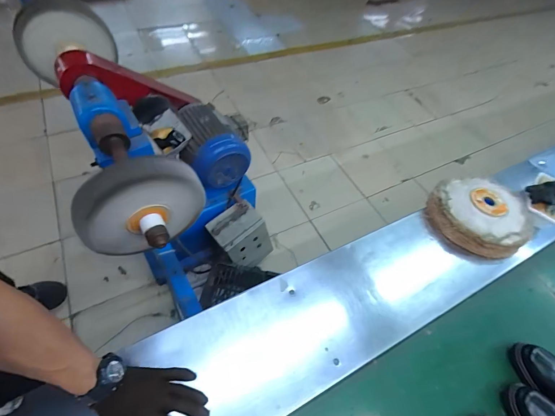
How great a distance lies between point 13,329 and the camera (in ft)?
1.009

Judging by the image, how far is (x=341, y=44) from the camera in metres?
2.474

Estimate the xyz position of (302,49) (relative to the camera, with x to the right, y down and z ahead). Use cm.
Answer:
(22.2, -138.3, 250.4)

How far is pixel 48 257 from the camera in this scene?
1.346m

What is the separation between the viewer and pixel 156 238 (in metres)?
0.580

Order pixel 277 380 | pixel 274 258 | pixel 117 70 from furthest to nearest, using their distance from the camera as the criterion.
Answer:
1. pixel 274 258
2. pixel 117 70
3. pixel 277 380

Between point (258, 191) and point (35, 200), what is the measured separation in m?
1.138

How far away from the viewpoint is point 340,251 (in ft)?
2.215

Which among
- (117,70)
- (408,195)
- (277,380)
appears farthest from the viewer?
(408,195)

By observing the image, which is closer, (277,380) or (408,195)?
(277,380)

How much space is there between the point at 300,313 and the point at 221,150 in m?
0.595

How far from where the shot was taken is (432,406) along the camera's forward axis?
538mm

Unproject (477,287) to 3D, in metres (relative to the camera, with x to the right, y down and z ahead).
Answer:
(0.462, 0.184, 0.661)

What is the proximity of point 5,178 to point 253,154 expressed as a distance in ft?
4.253

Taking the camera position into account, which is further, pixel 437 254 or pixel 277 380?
pixel 437 254

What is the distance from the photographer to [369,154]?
6.274 feet

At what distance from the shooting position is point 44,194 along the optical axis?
1480mm

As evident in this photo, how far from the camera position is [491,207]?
70.8 centimetres

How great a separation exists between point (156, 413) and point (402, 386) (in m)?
0.445

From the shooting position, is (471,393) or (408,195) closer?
(471,393)

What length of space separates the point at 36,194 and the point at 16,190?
8.9 centimetres

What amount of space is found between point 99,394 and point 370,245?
594 millimetres

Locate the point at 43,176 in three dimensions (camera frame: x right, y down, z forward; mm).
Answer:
(-1270, -173, 1556)
